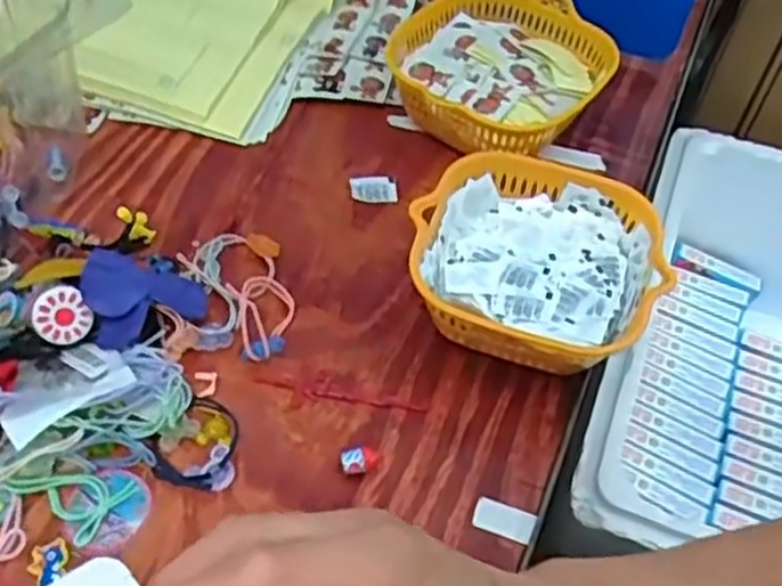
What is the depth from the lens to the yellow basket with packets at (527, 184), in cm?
49.3
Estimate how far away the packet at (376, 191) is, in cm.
57.5
